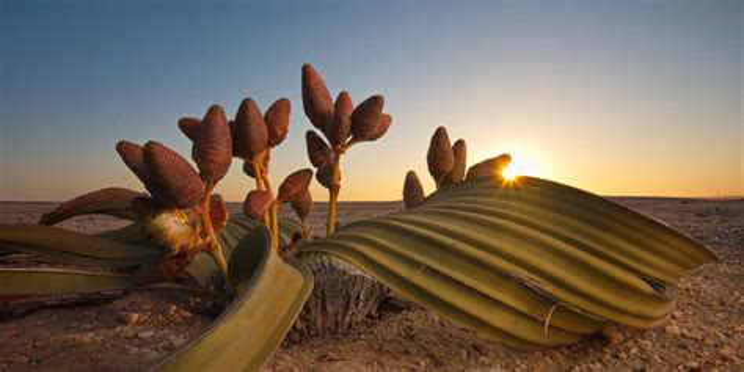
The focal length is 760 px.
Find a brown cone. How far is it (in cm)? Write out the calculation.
Pixel: (212, 145)
Edge pixels: (211, 182), (214, 105)
Size in the image = sqrt((214 - 211)^2 + (182 - 105)^2) = 77 px
True size: about 6.1 cm
Distance = focal length * true size / size in the image = 760 * 6.1 / 77 = 60.2 cm
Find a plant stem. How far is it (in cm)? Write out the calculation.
Pixel: (212, 234)
Edge pixels: (207, 182), (228, 286)
Size in the image = sqrt((228 - 207)^2 + (286 - 182)^2) = 106 px
True size: about 9.0 cm
Distance = focal length * true size / size in the image = 760 * 9.0 / 106 = 64.5 cm
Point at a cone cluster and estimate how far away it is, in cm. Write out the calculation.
Pixel: (449, 167)
Edge pixels: (404, 182), (507, 154)
Size in the image = sqrt((507 - 404)^2 + (182 - 154)^2) = 107 px
True size: about 12.5 cm
Distance = focal length * true size / size in the image = 760 * 12.5 / 107 = 88.8 cm
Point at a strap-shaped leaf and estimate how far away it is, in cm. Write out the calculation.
Pixel: (523, 259)
Edge pixels: (303, 247), (711, 259)
Size in the image = sqrt((711 - 303)^2 + (259 - 247)^2) = 408 px
True size: about 34.7 cm
Distance = focal length * true size / size in the image = 760 * 34.7 / 408 = 64.6 cm
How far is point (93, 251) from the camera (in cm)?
82.3
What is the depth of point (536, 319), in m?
0.619
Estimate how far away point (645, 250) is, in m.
0.662
